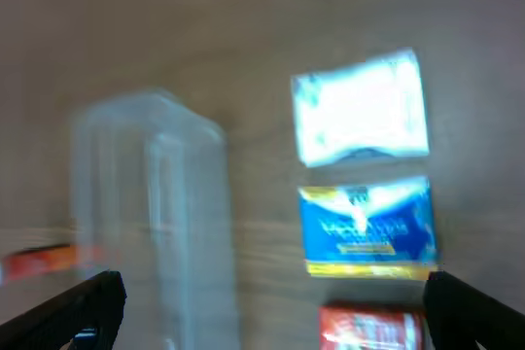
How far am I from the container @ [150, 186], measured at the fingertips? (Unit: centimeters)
36.2
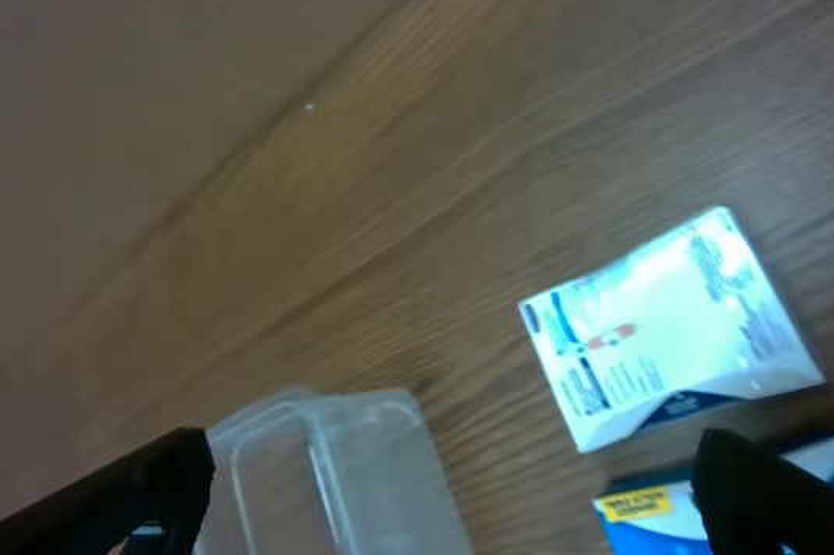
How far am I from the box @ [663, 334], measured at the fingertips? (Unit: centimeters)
16.3
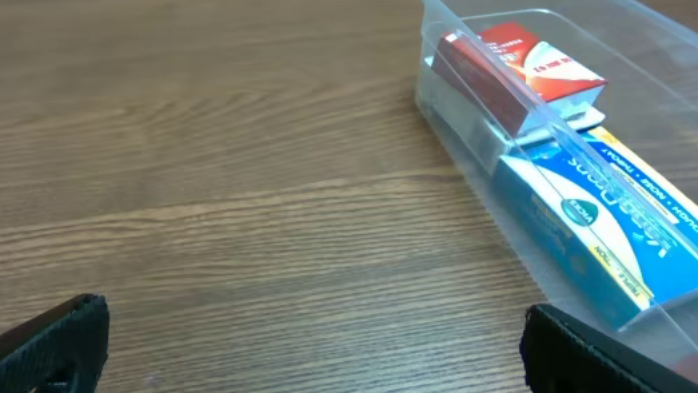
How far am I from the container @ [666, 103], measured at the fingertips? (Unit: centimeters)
30.5
